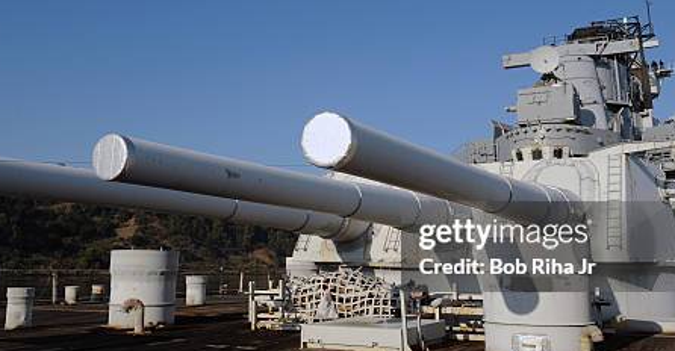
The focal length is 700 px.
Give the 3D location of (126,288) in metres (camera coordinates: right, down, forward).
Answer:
(-5.43, 2.90, 17.77)

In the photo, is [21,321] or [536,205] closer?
[536,205]

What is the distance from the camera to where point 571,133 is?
21020mm

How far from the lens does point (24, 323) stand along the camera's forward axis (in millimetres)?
17523

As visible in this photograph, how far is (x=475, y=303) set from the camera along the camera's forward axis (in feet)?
57.3

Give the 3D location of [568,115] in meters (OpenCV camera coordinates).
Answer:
(7.06, -1.83, 21.48)

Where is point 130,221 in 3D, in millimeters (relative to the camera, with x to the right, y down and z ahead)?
(-21969, 4910, 73418)

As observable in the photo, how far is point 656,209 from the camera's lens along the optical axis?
17.5m

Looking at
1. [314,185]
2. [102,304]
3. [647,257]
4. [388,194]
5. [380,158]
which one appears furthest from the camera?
[102,304]

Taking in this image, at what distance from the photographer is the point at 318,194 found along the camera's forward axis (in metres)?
10.8

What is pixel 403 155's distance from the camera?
22.6 ft

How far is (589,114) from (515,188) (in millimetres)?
17048

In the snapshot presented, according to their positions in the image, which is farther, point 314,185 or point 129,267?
point 129,267

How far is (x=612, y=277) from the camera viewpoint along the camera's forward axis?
17726 millimetres

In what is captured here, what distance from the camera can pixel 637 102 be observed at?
3315 centimetres

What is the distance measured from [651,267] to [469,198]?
10924mm

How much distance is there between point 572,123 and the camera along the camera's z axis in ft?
72.9

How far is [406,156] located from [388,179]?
29cm

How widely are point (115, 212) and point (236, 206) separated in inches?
2489

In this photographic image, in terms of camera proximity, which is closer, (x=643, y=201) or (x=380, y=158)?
(x=380, y=158)

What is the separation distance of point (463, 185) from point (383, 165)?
201cm

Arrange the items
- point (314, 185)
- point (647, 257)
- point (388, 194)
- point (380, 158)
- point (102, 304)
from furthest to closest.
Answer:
point (102, 304), point (647, 257), point (388, 194), point (314, 185), point (380, 158)

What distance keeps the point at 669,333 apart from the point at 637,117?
19.4 m
